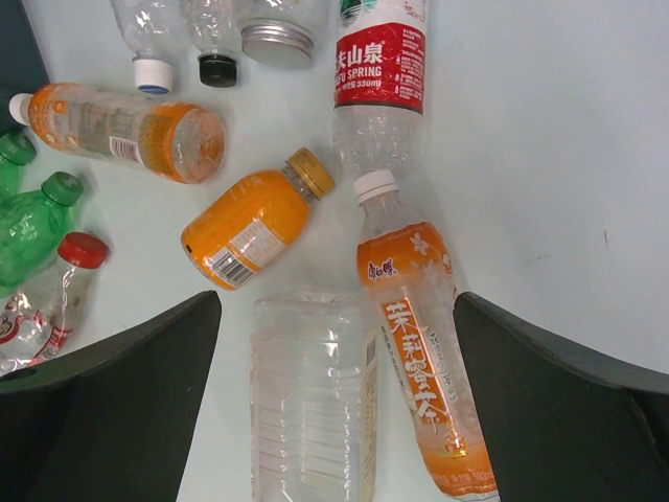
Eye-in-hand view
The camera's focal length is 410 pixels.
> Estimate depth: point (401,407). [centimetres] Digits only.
32.3
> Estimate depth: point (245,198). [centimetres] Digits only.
29.1
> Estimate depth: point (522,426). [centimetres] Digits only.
9.6
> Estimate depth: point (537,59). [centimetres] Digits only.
28.3
